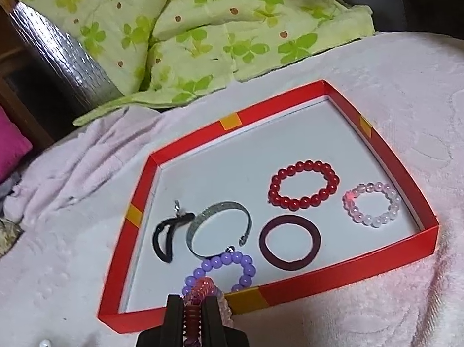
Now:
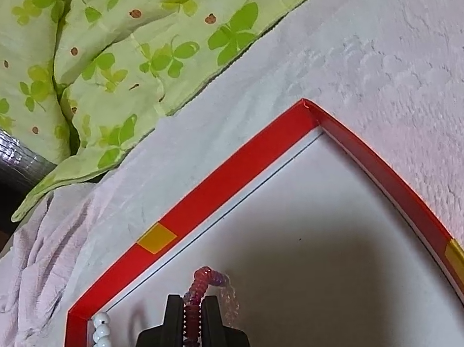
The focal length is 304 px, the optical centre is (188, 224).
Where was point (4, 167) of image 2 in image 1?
[74, 85]
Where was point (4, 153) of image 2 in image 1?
[79, 74]
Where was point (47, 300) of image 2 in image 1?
[99, 176]
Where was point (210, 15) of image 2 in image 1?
[284, 32]
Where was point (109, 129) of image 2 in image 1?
[185, 80]
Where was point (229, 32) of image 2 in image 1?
[293, 46]
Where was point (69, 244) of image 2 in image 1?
[135, 140]
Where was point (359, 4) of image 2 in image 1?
[375, 53]
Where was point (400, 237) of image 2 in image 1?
[347, 129]
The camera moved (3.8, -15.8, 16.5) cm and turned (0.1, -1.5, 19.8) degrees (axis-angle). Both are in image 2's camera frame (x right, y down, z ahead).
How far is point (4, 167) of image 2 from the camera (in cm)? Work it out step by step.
Same point in image 1: (74, 85)
Lens distortion: too large to triangulate
Estimated depth ~ 84.1 cm
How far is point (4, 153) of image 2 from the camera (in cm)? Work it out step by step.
Same point in image 1: (79, 74)
Lens distortion: too large to triangulate
Estimated depth ~ 81.4 cm
